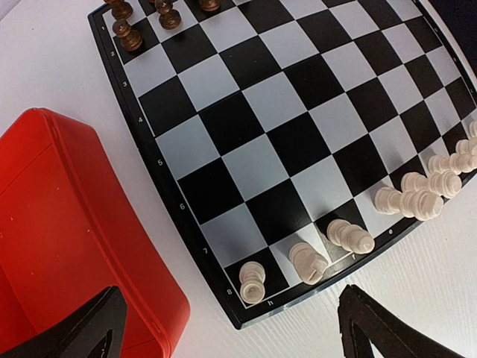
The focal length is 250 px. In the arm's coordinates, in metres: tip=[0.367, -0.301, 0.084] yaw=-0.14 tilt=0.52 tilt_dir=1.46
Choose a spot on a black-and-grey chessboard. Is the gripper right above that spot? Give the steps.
Black-and-grey chessboard: pixel (272, 111)
Going straight down, the gripper lands at: (232, 265)
Gap right in the picture ≈ 0.026 m
Gap up in the picture ≈ 0.098 m
Picture right, in the arm's axes = (cos(yaw), sin(yaw)) = (cos(-0.14), sin(-0.14)) = (0.990, -0.140)
Picture up, in the arm's axes = (-sin(yaw), cos(yaw)) = (0.140, 0.990)
Move = gap right × picture right + gap up × picture up = 0.026 × (0.990, -0.140) + 0.098 × (0.140, 0.990) = (0.039, 0.093) m
Goal = tip + move = (0.367, -0.301) + (0.039, 0.093) = (0.406, -0.208) m
Distance to move = √(0.039² + 0.093²) = 0.101 m
Lined up (within 0.02 m)? 0.101 ≥ 0.02, so no
